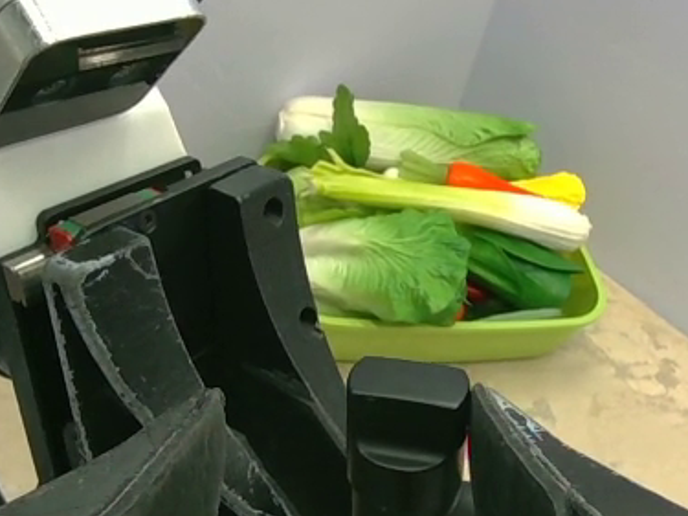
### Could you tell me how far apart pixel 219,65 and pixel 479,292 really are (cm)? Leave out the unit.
34.0

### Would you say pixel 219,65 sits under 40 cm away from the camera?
No

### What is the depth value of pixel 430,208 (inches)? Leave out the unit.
27.0

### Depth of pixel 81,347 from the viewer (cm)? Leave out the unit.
16.1

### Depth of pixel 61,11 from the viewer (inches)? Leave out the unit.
5.0

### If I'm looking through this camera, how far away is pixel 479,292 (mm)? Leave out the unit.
735

